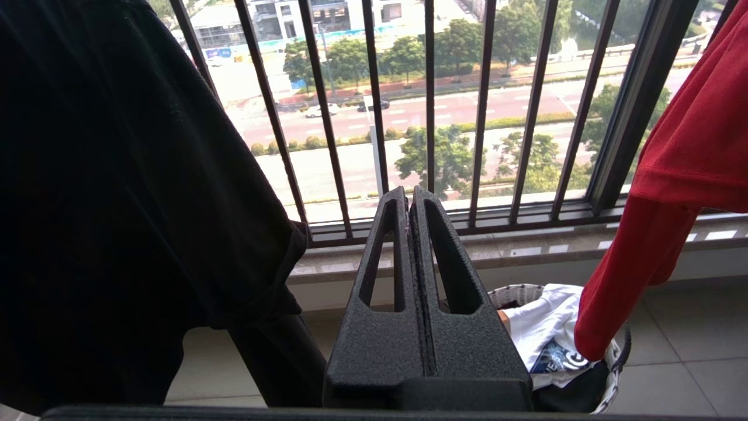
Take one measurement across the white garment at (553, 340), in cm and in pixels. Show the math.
Real size: about 21.6 cm
Opposite edges: (541, 295), (566, 384)
Size in the image = sqrt((566 - 541)^2 + (384 - 295)^2) = 92 px
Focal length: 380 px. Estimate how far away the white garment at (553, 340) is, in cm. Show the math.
Distance from the camera = focal length * real size / size in the image = 380 * 21.6 / 92 = 89.2 cm
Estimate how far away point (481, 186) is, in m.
1.155
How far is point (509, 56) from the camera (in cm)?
89.7
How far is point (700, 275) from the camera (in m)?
1.267
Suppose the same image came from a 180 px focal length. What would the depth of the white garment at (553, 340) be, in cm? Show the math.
Distance from the camera = focal length * real size / size in the image = 180 * 21.6 / 92 = 42.3 cm
